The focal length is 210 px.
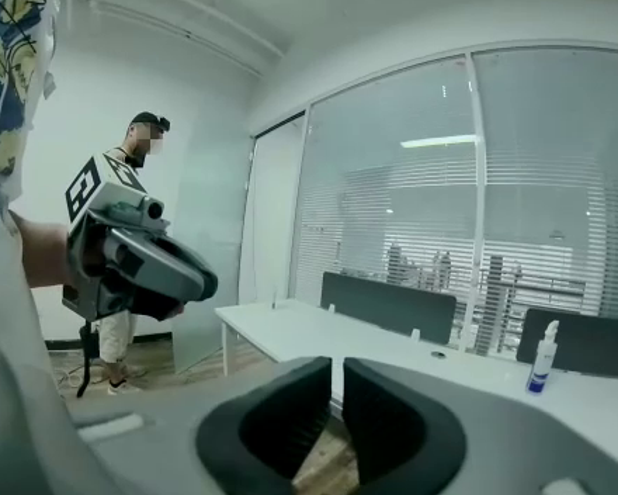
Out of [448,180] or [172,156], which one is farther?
[172,156]

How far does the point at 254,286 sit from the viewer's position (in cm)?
207.1

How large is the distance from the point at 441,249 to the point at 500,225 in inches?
11.37

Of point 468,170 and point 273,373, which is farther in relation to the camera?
point 468,170

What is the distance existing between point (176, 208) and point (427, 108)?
222.7cm

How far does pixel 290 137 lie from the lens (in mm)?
1858

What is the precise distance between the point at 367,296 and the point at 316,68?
6.799 feet

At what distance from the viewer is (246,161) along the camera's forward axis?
94.60 inches

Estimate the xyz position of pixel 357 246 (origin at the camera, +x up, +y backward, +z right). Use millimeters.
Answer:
(5, -1212, 282)

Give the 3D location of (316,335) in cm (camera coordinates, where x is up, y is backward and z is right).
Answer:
(-40.1, -92.5, 3.0)

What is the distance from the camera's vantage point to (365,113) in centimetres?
123.9

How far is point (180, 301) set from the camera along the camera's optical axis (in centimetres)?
17.1

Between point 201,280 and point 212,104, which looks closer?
point 201,280

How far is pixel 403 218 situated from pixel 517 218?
54.1 cm

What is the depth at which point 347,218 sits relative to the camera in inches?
50.29

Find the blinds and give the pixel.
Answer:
(547, 218)

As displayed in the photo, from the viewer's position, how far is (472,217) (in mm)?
785

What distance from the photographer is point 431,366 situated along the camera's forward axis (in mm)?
649
